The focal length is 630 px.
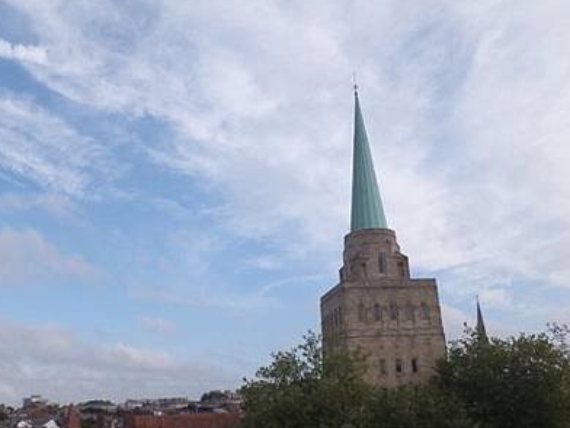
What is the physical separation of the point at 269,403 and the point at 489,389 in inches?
363

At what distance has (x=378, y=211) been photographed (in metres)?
53.6

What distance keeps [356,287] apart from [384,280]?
7.92 ft

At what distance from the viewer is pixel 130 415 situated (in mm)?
76035

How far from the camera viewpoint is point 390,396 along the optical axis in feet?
82.1

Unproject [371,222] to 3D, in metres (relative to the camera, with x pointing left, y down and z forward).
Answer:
(-7.15, 0.74, 53.20)

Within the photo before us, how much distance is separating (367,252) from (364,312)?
517 cm

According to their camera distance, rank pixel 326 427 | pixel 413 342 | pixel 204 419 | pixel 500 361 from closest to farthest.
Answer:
pixel 326 427
pixel 500 361
pixel 413 342
pixel 204 419

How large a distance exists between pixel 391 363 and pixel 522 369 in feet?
75.5

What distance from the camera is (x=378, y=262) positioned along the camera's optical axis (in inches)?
2037

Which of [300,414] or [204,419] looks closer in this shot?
[300,414]

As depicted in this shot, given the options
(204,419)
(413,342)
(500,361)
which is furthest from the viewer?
(204,419)

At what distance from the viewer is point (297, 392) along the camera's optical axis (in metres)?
24.6

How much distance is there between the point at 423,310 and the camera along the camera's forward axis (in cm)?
5059

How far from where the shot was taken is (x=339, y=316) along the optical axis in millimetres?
50427

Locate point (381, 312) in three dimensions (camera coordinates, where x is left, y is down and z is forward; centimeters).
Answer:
(-755, 775, 4978)

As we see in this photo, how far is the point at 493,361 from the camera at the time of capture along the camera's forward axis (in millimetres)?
26816

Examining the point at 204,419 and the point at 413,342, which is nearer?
the point at 413,342

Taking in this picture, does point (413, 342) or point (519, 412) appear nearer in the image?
point (519, 412)

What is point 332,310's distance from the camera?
173 feet

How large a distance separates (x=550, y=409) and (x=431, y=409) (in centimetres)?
557

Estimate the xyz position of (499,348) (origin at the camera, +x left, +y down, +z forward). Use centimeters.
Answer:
(-908, 574, 2713)

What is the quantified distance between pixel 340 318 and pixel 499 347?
918 inches
